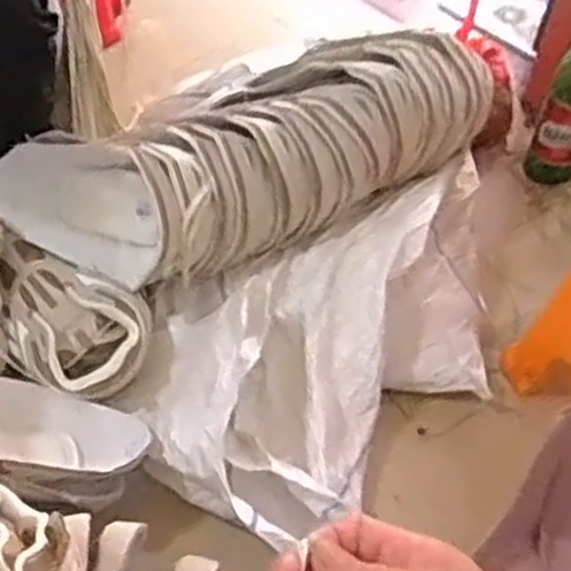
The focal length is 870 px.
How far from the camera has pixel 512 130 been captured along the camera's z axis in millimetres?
1489

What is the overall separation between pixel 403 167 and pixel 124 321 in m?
0.391

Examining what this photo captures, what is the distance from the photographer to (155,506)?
3.162 feet

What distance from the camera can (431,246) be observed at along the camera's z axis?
3.855ft

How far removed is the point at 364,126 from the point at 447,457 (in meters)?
0.400

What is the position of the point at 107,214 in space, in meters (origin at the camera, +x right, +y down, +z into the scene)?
(-0.221, -0.087, 1.081)

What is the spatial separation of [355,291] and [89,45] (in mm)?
488

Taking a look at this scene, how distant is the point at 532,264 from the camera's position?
131.2 centimetres

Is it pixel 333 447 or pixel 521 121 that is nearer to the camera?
pixel 333 447

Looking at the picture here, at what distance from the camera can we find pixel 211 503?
92.7 centimetres

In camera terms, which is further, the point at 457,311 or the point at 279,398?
the point at 457,311

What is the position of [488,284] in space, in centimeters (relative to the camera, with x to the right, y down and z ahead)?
(26.5, 0.6, 124.3)

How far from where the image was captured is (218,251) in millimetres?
1056

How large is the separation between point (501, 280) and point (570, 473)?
1.277 feet

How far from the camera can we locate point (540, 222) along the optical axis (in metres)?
1.364

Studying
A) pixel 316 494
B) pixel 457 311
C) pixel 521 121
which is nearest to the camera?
pixel 316 494

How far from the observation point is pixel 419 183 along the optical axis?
116.3 cm

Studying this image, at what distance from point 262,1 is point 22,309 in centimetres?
81.1

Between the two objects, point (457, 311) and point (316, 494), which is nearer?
point (316, 494)

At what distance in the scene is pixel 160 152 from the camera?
0.994m

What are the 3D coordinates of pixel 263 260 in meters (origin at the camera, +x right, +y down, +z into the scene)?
(-0.030, -0.028, 1.122)

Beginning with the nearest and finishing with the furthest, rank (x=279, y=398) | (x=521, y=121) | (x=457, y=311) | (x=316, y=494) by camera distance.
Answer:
(x=316, y=494) → (x=279, y=398) → (x=457, y=311) → (x=521, y=121)

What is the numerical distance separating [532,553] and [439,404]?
8.54 inches
